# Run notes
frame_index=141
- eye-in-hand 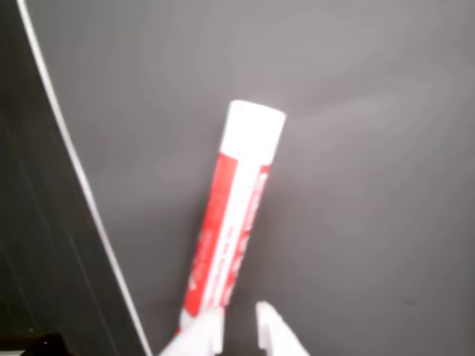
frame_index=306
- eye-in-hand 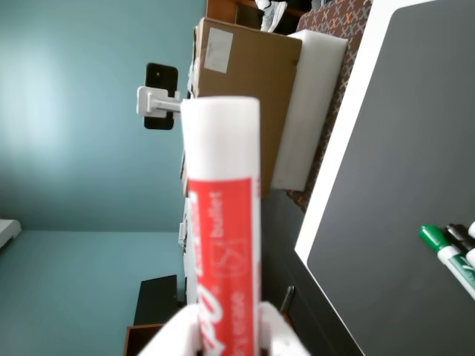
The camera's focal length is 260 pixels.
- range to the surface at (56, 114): 241.3 cm
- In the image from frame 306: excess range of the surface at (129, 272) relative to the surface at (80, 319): 48.4 cm
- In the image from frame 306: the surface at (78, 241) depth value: 282.1 cm
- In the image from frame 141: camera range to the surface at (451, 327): 10.7 cm
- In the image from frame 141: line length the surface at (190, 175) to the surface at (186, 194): 0.9 cm
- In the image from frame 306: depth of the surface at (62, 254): 262.9 cm
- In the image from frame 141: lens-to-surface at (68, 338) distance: 126.8 cm
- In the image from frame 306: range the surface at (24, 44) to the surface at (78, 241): 194.9 cm
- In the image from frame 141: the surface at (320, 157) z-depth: 10.8 cm
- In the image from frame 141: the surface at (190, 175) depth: 12.2 cm
